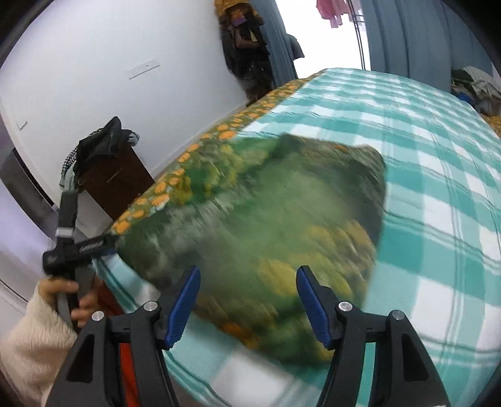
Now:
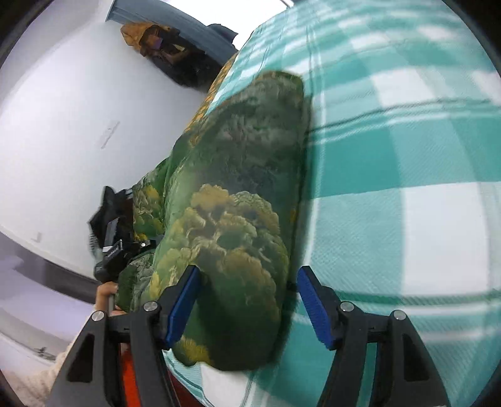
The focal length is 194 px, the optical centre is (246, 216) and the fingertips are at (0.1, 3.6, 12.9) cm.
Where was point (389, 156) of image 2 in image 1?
[418, 254]
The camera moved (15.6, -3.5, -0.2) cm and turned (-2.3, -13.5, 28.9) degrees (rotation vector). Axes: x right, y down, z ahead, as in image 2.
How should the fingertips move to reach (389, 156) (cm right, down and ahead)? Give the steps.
Match in image 1: (418, 254)
Lens distortion: too large to triangulate
Depth ≈ 13.2 cm
Right of the camera ≈ 12.8 cm
Down from the camera ≈ -5.4 cm
Offset = (right, down, depth) - fingertips = (12.8, -5.4, 13.2) - (0.1, 3.6, 12.9) = (12.7, -9.0, 0.3) cm
Is that point where the fingertips would close? no
